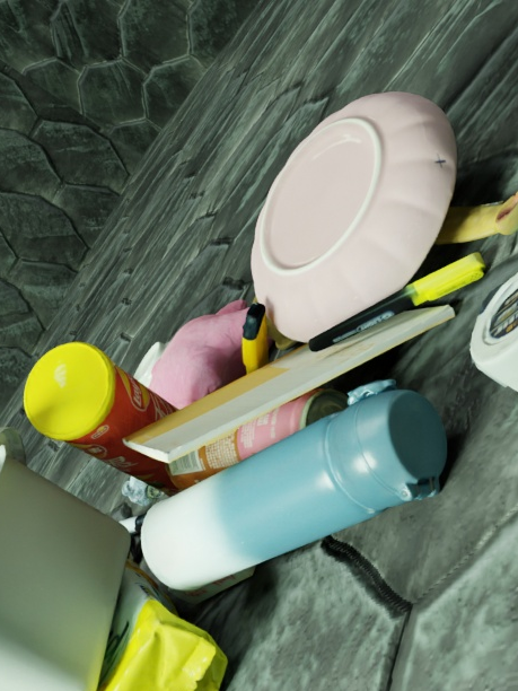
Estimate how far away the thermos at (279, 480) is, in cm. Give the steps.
Opposite edges: (140, 551), (444, 426)
Real size parallel to the image plane: about 19.6 cm
Apparent size = sqrt((444 - 140)^2 + (551 - 426)^2) = 329 px
Focal length: about 1040 px
Distance = focal length * real size / apparent size = 1040 * 19.6 / 329 = 62.0 cm
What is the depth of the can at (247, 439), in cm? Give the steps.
Opposite edges: (170, 479), (342, 393)
Real size parallel to the image plane: about 13.1 cm
Apparent size = sqrt((342 - 170)^2 + (479 - 393)^2) = 192 px
Distance = focal length * real size / apparent size = 1040 * 13.1 / 192 = 71.0 cm
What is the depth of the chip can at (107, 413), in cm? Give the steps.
Opposite edges: (22, 398), (167, 466)
Real size parallel to the image plane: about 12.6 cm
Apparent size = sqrt((167 - 22)^2 + (466 - 398)^2) = 160 px
Distance = focal length * real size / apparent size = 1040 * 12.6 / 160 = 81.9 cm
